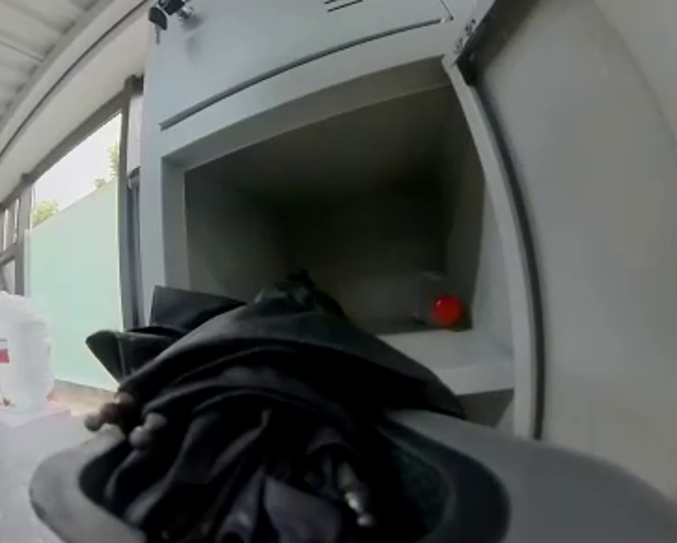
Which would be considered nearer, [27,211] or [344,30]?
[344,30]

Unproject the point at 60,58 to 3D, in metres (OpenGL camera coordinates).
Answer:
(-1.493, 1.272, -0.857)

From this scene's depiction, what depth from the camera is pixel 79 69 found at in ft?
3.09

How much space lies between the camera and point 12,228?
1.64 meters

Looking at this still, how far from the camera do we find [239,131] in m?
0.20

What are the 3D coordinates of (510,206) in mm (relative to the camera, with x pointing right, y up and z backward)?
(98, 35, -155)

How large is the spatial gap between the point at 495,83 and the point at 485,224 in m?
0.13

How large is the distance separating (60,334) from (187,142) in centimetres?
223.7

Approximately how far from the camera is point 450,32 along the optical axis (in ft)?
0.53

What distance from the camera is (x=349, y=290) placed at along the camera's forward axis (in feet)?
1.87

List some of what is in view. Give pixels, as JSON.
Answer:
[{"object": "crumpled black fabric", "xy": [252, 463]}]

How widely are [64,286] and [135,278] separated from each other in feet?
2.97

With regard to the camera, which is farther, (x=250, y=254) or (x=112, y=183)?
(x=112, y=183)

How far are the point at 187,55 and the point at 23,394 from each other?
51.68 inches

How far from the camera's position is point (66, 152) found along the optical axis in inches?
54.93

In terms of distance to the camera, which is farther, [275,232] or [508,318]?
[275,232]

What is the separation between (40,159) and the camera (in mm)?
1448

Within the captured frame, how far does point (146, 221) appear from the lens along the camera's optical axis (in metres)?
0.21
